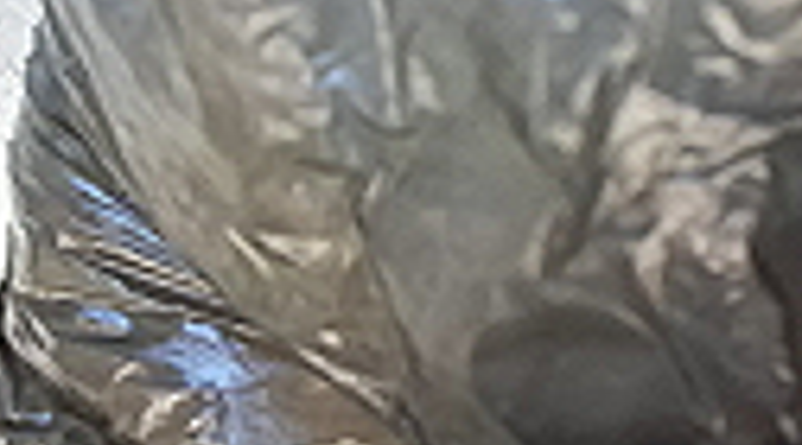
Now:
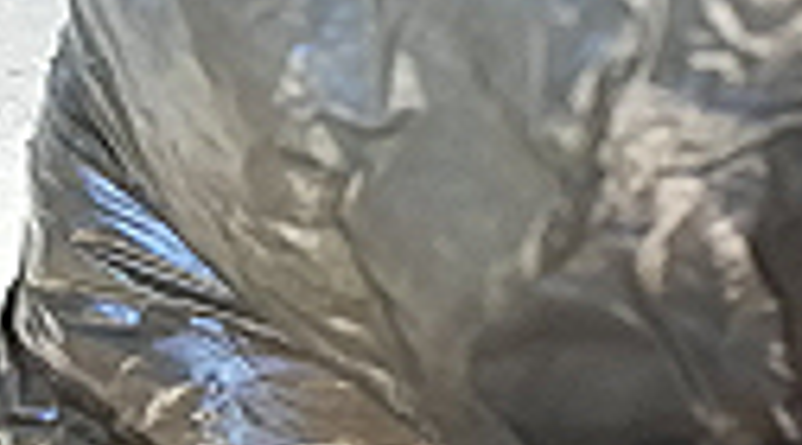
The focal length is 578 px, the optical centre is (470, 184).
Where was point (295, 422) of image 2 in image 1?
[294, 428]
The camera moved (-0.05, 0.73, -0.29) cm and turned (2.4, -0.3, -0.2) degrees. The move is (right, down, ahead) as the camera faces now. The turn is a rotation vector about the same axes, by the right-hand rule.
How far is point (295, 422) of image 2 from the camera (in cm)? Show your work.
Match in image 1: (294, 428)
Lens distortion: small
Corrected for the turn = (294, 428) rotated by (-2.4, 0.3, 0.2) degrees = (293, 456)
Parallax in y = 456 - 422 = 34 px
Pixels from centre = 456 - 184 = 272 px
Depth = (focal length * move down - pixels from centre * move ahead) / parallax = (578 * 0.73 - 272 * (-0.29)) / 34 = (421.94 - (-78.88)) / 34 = 500.82 / 34 = 14.7 cm
